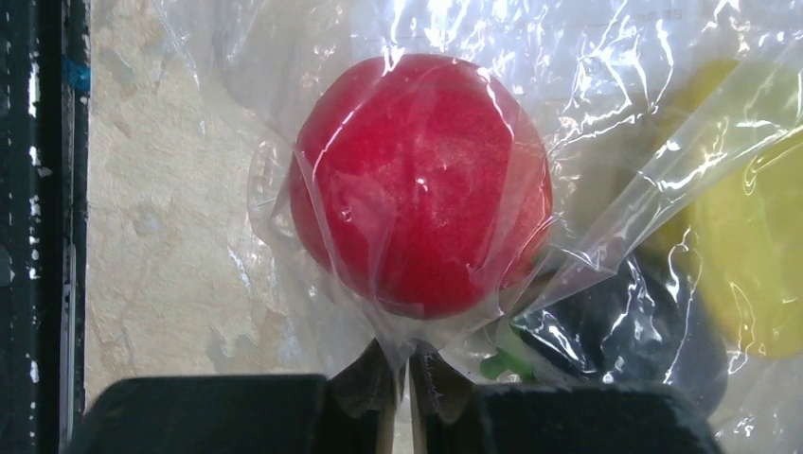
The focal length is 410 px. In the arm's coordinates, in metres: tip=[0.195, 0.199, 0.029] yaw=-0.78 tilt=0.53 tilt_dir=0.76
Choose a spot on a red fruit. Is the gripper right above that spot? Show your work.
Red fruit: pixel (422, 155)
Where the gripper would land: (401, 308)
Gap right in the image ≈ 0.005 m
Gap up in the image ≈ 0.063 m
Image right, in the arm's axes = (cos(yaw), sin(yaw)) = (cos(-0.78), sin(-0.78)) = (0.711, -0.703)
Image up, in the arm's axes = (-sin(yaw), cos(yaw)) = (0.703, 0.711)
Move = gap right × image right + gap up × image up = 0.005 × (0.711, -0.703) + 0.063 × (0.703, 0.711) = (0.048, 0.041) m
Goal = tip + move = (0.195, 0.199) + (0.048, 0.041) = (0.243, 0.240) m
Length of the move = √(0.048² + 0.041²) = 0.063 m
Lined up (within 0.02 m)? 0.063 ≥ 0.02, so no
